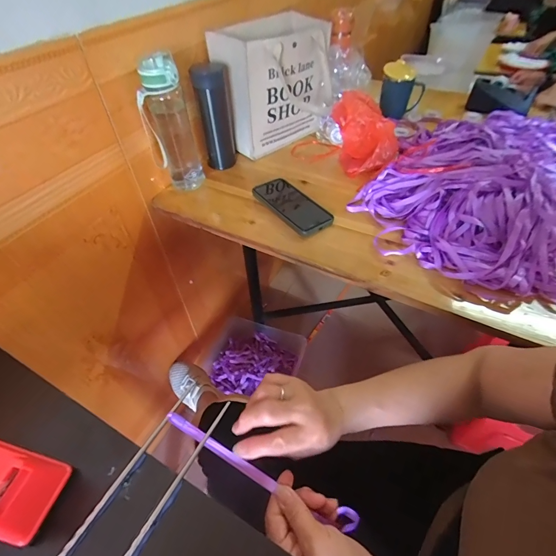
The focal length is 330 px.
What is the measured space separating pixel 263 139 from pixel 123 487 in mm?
675

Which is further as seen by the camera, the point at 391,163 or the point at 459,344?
the point at 459,344

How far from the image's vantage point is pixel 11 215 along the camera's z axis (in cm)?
44.3

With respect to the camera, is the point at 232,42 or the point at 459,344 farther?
the point at 459,344

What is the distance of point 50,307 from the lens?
54.5 cm

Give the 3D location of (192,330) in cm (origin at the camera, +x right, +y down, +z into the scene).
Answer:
(-25.6, 15.9, 98.0)

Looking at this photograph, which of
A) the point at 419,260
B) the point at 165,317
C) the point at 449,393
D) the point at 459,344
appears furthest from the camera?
the point at 459,344

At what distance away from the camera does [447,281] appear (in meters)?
0.491

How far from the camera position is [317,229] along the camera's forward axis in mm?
568

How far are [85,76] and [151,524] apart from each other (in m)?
0.567

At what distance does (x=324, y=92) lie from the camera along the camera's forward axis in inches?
28.45

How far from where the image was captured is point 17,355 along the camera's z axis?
50.9 cm

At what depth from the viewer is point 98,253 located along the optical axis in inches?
23.30

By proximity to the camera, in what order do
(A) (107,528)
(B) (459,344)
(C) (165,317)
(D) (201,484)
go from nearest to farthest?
(A) (107,528)
(D) (201,484)
(C) (165,317)
(B) (459,344)

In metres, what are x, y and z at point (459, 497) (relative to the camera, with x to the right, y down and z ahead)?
(0.216, 0.261, 0.388)

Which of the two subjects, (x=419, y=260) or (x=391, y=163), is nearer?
(x=419, y=260)

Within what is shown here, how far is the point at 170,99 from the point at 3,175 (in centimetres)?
29.4

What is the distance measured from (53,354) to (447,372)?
0.619 m

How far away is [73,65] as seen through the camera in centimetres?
45.3

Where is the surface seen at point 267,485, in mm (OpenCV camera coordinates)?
(-10, 208, 328)

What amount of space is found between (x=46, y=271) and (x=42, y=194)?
4.83 inches

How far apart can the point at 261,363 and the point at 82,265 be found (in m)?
0.662

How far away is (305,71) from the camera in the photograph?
68.2cm
